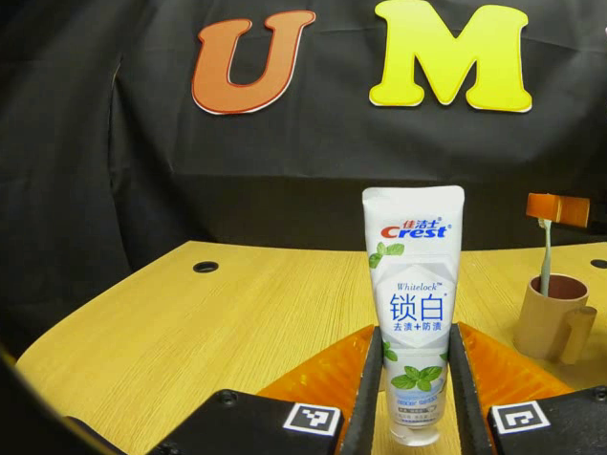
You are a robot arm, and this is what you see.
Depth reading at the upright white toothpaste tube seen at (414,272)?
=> roughly 10.6 centimeters
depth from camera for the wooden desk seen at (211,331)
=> roughly 38.2 centimeters
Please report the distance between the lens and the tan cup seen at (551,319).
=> roughly 21.9 centimeters
